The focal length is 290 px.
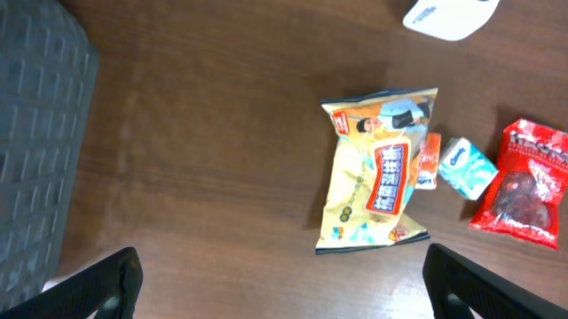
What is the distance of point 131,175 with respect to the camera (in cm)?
36.9

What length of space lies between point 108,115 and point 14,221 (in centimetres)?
15.7

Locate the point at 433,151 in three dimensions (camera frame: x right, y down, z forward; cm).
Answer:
(19.3, -1.1, 37.4)

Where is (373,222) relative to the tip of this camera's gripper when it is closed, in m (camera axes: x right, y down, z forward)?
(0.103, 0.039, 0.239)

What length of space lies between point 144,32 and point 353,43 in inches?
10.71

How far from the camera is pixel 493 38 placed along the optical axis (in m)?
0.406

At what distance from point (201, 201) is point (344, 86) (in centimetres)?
24.6

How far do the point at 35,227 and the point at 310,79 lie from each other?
0.349 m

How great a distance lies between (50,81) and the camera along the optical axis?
0.266m

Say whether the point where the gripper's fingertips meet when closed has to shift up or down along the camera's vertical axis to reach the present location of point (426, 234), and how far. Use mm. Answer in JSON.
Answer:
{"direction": "down", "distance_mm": 55}

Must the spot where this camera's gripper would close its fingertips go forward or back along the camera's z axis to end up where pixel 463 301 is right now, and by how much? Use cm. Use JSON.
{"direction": "back", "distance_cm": 1.9}

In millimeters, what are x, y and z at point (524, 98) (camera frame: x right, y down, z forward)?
(348, -90, 415)

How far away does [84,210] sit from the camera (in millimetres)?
365

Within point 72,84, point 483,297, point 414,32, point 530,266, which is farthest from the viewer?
point 530,266

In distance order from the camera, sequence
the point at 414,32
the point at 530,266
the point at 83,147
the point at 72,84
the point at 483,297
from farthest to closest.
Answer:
the point at 530,266
the point at 414,32
the point at 83,147
the point at 72,84
the point at 483,297

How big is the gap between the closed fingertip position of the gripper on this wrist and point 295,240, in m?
0.309

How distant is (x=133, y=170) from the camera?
36.9 centimetres

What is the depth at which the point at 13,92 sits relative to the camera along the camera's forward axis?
22.3 centimetres

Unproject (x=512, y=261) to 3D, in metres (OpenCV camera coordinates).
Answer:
(0.339, 0.152, 0.426)

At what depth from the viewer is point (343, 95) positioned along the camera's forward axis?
39.0 cm

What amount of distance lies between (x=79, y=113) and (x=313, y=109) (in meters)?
0.285

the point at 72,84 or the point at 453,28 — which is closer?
the point at 72,84

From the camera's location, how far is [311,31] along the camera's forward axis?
382 mm

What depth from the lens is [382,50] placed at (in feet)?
1.284

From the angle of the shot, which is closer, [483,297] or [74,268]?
[483,297]

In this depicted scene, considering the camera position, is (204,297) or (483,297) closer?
(483,297)

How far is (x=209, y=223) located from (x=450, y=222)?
34.1cm
